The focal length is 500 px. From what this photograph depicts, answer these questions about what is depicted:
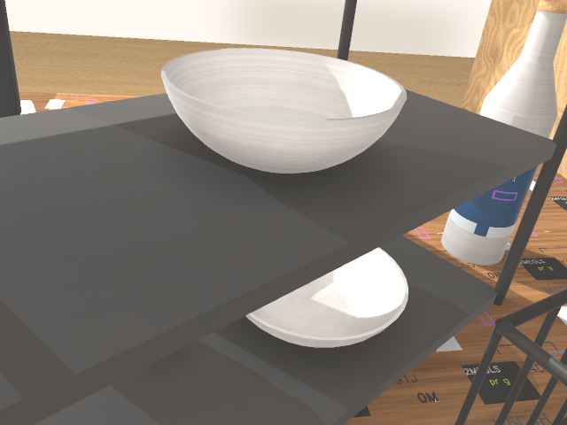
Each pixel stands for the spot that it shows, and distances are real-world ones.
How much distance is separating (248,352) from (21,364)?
0.262 m

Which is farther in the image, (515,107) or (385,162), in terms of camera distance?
(515,107)

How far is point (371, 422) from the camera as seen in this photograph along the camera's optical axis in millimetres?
397

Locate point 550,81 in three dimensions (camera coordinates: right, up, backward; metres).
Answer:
(0.272, 0.134, -0.510)

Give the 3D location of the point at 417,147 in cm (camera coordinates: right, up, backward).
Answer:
(11.0, 5.3, -40.9)

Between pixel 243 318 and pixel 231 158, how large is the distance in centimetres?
19.7

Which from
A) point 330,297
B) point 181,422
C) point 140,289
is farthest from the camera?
point 330,297

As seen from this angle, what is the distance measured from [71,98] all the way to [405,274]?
0.743 meters

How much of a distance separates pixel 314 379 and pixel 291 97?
0.234m

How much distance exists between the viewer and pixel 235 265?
0.249 metres

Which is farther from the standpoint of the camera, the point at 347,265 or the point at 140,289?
the point at 347,265

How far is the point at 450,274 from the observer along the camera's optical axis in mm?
557

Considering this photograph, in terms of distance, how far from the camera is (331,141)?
292mm

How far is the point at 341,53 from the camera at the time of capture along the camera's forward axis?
1.977 feet

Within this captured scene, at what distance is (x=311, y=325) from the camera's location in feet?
1.510

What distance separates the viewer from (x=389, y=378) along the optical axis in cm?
42.0

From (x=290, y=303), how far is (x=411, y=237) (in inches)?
9.14

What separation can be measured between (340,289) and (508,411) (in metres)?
0.219

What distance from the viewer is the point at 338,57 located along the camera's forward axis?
607 mm

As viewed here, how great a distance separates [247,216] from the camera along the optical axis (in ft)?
0.951

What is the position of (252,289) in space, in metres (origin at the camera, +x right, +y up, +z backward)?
(-0.014, -0.036, -0.234)

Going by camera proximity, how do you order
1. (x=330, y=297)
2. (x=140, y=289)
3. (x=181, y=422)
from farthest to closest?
(x=330, y=297), (x=181, y=422), (x=140, y=289)

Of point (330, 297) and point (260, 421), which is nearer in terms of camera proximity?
point (260, 421)
